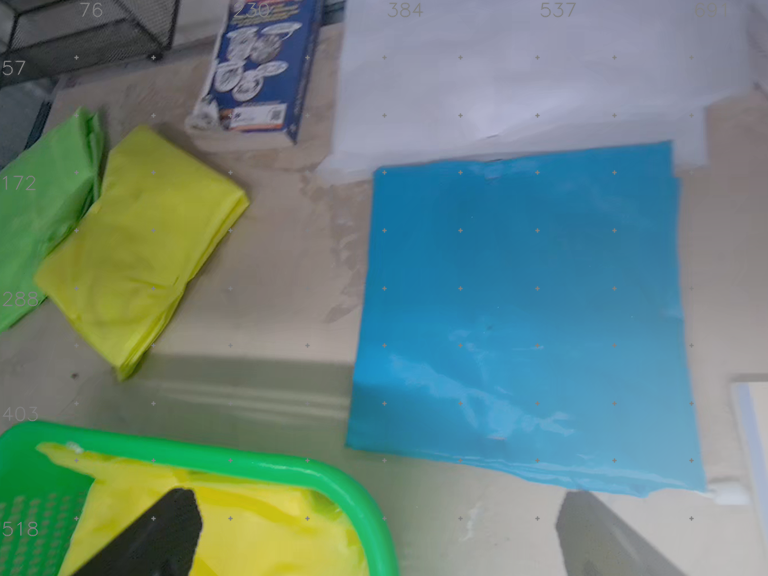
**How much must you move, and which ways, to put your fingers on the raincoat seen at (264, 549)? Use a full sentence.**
For the jaws to reach the raincoat seen at (264, 549), they need to travel 3.3 in to the left, 7.4 in down and 4.3 in forward.

